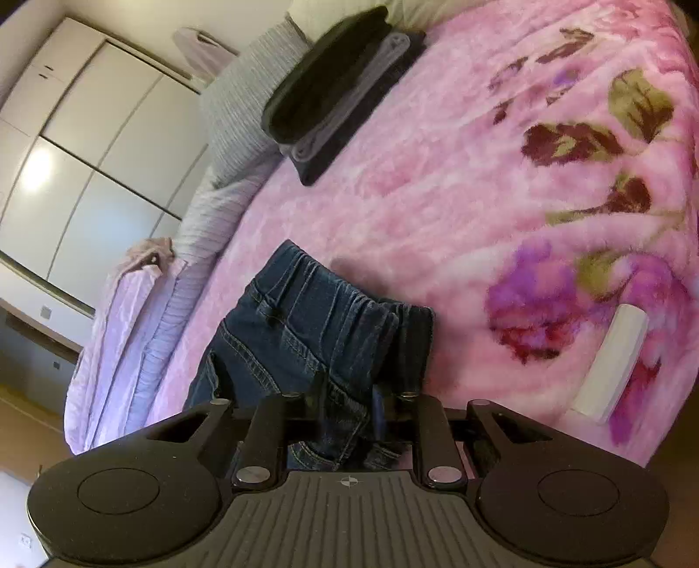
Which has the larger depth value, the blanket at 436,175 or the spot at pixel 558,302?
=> blanket at 436,175
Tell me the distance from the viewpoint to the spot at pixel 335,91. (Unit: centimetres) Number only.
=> 41.2
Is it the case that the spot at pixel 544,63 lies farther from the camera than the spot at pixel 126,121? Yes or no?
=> no
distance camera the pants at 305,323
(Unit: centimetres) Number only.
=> 17.7
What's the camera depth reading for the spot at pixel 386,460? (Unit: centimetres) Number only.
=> 13.7
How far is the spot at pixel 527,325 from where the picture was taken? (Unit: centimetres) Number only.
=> 13.3
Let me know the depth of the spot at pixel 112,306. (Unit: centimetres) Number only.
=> 53.6
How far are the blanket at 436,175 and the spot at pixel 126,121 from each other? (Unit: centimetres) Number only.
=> 212.4
